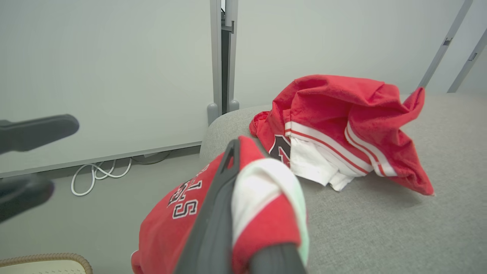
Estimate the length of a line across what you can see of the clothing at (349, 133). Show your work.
Actual span ~ 20.4 cm
Opposite edges: (249, 128), (407, 136)
Apparent span = sqrt((407 - 249)**2 + (136 - 128)**2) = 158 px
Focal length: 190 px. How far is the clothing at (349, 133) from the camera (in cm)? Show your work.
Distance from the camera = focal length * actual span / apparent span = 190 * 20.4 / 158 = 24.5 cm
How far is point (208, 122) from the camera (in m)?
0.697
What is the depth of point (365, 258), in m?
0.164
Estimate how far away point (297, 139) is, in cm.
22.7
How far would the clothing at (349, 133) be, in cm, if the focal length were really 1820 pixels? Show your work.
Distance from the camera = focal length * actual span / apparent span = 1820 * 20.4 / 158 = 235.0 cm
